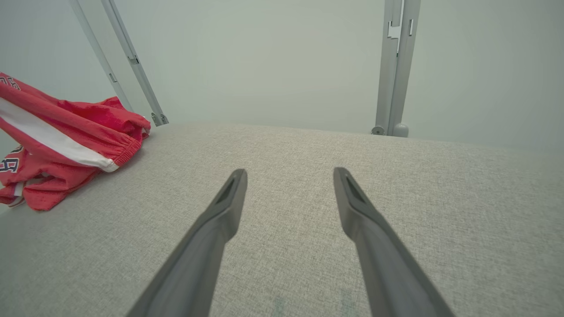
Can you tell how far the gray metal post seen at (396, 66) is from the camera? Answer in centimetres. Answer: 53.7 cm
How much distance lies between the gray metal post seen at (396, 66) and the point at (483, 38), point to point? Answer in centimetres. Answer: 17.1 cm
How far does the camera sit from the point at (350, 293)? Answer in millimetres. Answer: 155 mm
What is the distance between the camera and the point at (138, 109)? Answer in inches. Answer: 37.9 in
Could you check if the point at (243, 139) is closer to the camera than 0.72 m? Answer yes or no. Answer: Yes
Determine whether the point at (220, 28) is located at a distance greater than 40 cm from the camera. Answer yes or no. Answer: Yes
